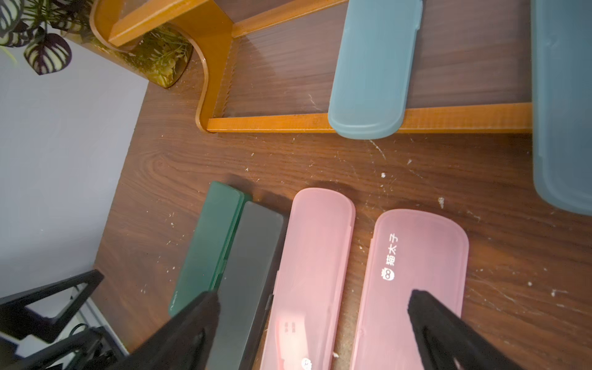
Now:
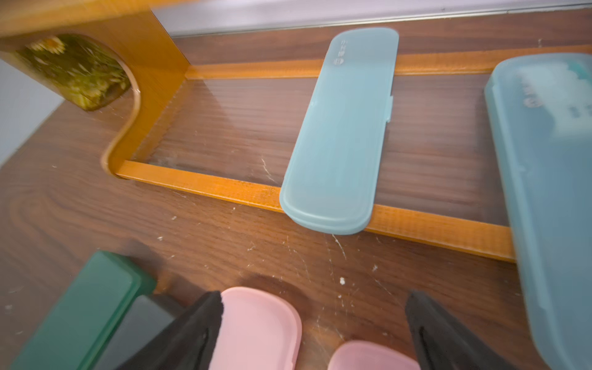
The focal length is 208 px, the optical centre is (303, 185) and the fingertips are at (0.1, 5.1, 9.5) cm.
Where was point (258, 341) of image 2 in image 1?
[326, 217]
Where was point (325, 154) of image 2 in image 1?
[360, 75]
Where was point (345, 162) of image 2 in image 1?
[378, 77]
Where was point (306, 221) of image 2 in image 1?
[350, 132]
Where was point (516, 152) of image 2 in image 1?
[547, 27]
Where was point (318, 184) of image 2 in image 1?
[357, 101]
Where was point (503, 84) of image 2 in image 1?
out of view
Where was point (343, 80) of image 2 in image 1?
out of view
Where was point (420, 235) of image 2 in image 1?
[445, 126]
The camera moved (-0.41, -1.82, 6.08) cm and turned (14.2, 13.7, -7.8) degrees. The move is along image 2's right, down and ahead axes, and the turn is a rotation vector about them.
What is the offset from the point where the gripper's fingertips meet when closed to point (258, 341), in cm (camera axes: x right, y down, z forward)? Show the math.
In image 1: (326, 217)
Lens distortion: small, but non-square pixels can throw off triangulation
Depth by eye ≈ 14.5 cm
Right of the camera ≈ -3.2 cm
Down from the camera ≈ 10.1 cm
From the fingertips = (right, down, depth) - fingertips = (-3.2, 10.1, 14.5) - (0.1, 5.1, 9.5) = (-3.3, 5.0, 5.0) cm
Is that point where the fingertips would close? no
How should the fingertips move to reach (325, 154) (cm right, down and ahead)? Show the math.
In image 1: (360, 75)
Lens distortion: small, but non-square pixels can throw off triangulation
Depth by eye ≈ 17.4 cm
Right of the camera ≈ 1.8 cm
Down from the camera ≈ -2.4 cm
From the fingertips = (right, down, depth) - fingertips = (1.8, -2.4, 17.4) - (0.1, 5.1, 9.5) = (1.7, -7.5, 7.9) cm
Is that point where the fingertips would close? no
